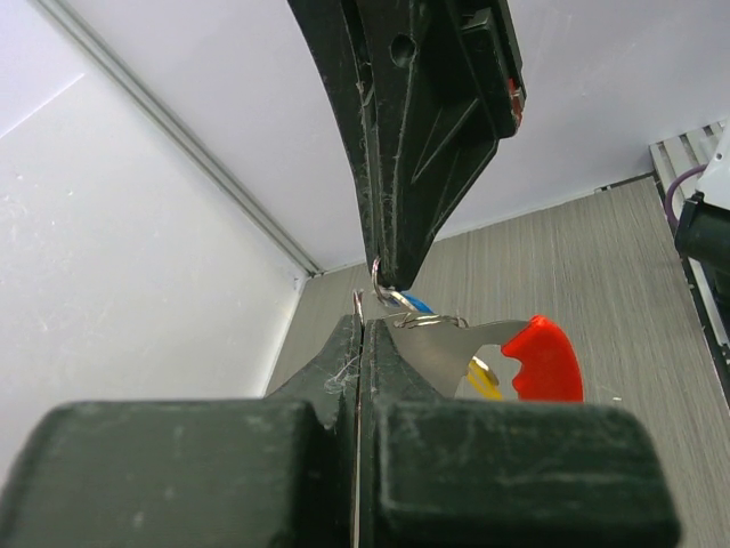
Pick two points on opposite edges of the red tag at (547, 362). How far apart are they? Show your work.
Physical size ≈ 2.2 cm
Endpoints: (518, 372), (574, 353)
Apparent size = √((574 − 518)² + (372 − 353)²) = 59 px
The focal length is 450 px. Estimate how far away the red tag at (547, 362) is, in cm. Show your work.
Distance from the camera = focal length × physical size ÷ apparent size = 450 × 2.2 ÷ 59 = 16.8 cm
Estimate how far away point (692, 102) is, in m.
0.632
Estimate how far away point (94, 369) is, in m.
0.648
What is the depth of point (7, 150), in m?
0.623
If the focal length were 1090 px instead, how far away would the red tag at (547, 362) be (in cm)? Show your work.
Distance from the camera = focal length × physical size ÷ apparent size = 1090 × 2.2 ÷ 59 = 40.6 cm
